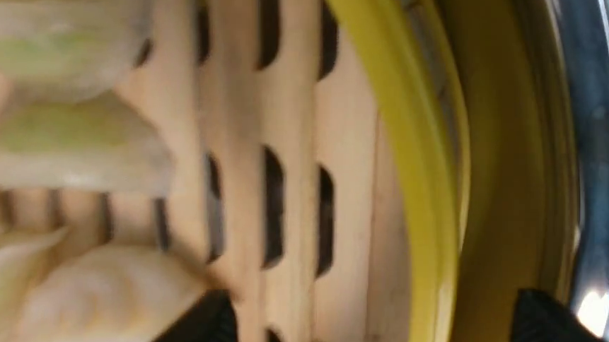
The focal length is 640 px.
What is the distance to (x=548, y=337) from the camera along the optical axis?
0.093m

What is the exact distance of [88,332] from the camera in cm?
15.8

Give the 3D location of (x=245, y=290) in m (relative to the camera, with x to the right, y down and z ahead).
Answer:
(-0.014, 0.029, 0.155)

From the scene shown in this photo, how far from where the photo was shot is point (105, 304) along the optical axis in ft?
0.511

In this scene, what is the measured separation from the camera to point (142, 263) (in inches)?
6.13

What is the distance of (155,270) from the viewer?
0.509 ft

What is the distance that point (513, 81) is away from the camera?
0.441 ft

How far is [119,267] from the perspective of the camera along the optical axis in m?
0.156

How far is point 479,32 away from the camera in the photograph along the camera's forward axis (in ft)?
0.438

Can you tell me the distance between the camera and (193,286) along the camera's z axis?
155 millimetres

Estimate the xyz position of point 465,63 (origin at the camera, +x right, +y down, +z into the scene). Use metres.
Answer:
(0.035, -0.023, 0.137)

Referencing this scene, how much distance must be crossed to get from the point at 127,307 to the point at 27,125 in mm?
47

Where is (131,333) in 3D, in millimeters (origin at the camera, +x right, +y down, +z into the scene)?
(-41, 38, 155)
